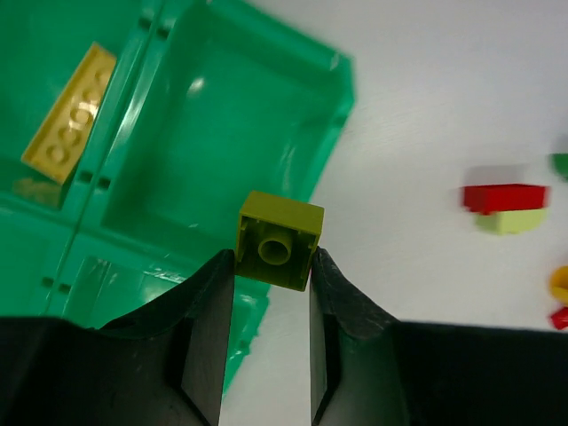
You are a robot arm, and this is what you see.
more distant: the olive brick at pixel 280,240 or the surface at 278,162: surface at 278,162
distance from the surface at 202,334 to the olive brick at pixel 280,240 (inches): 2.1
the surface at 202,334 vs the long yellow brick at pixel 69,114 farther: long yellow brick at pixel 69,114
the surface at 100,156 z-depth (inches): 7.8
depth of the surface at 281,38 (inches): 9.2
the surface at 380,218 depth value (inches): 12.8
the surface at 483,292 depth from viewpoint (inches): 14.2
